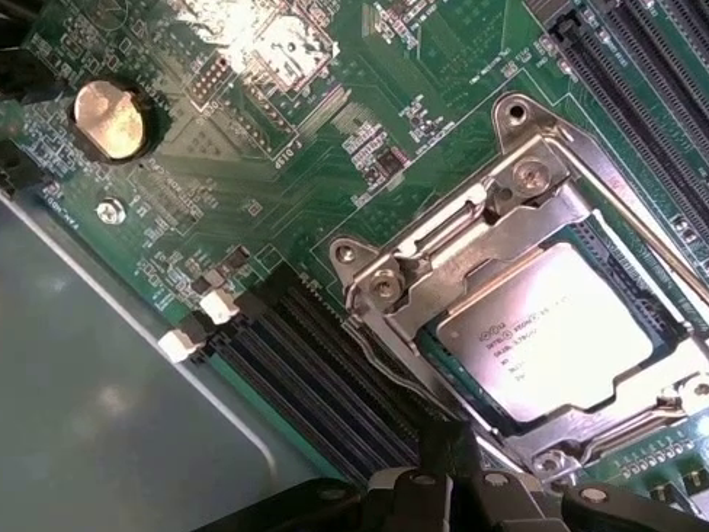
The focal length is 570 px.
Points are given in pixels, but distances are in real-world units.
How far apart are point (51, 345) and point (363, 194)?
9.1cm

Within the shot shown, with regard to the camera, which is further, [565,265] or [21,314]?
[21,314]

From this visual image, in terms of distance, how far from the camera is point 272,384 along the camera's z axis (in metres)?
0.173

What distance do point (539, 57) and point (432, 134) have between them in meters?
0.029

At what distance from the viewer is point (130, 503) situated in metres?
0.144

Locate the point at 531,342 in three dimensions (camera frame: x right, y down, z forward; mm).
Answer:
(44, 19, 141)

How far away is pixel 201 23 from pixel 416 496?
0.116m

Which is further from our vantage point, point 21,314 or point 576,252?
point 21,314

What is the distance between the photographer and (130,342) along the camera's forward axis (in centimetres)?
17.1

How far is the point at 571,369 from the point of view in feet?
0.463

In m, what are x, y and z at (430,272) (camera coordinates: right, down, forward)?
(0.019, 0.002, 0.142)

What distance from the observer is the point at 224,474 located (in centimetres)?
16.7

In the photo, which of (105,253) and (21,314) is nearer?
(21,314)

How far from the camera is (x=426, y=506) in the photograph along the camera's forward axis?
0.097m

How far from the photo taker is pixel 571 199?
0.124 metres

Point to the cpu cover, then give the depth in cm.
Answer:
(493,234), 13.3 cm

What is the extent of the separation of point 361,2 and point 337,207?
4.9 cm

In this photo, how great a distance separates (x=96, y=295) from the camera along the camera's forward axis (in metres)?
0.172
